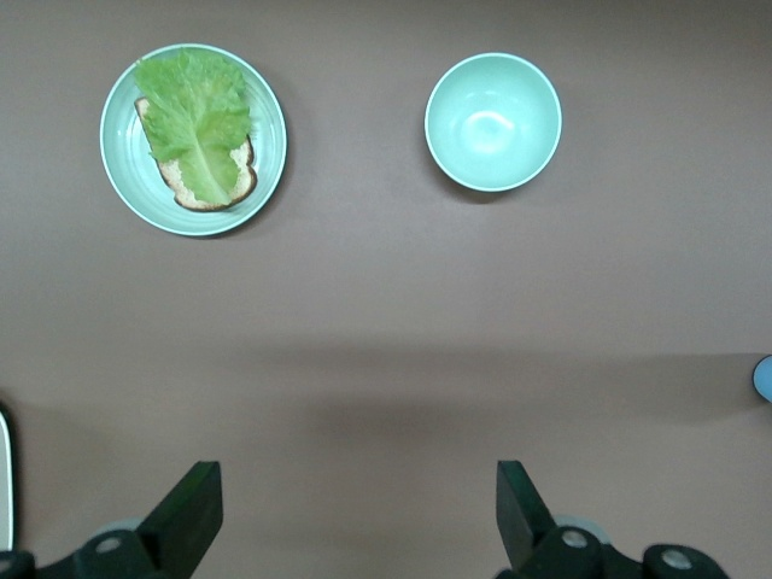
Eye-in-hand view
1. how much to nudge the hand left or right for the lettuce leaf
(in cm)
19 cm to the left
2. how much to nudge the hand left or right for the pale green bowl at [495, 120]
(in cm)
12 cm to the right
3. How far vertically does the pale green bowl at [495, 120] sit from the gripper's forward line, in the gripper's own frame? (in cm)
22 cm up
